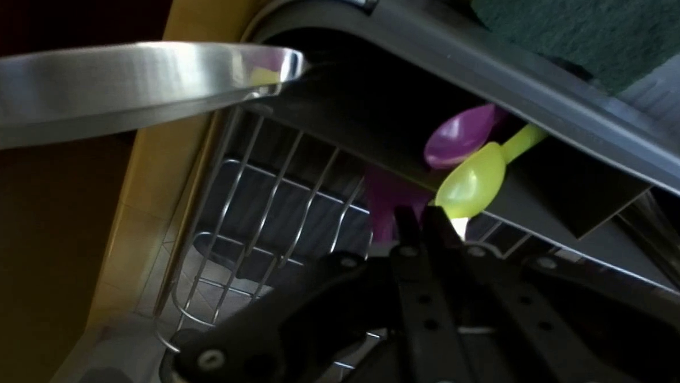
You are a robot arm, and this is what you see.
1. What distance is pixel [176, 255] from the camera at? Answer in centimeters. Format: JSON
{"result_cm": 30.7}
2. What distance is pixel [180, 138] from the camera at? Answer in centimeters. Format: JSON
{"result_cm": 38.5}
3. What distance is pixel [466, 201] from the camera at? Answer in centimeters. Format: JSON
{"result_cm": 18.4}
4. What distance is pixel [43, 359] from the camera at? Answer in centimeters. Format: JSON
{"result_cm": 101.5}
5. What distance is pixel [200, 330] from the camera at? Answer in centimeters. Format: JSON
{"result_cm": 43.4}
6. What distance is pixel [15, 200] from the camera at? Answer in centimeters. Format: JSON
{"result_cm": 123.9}
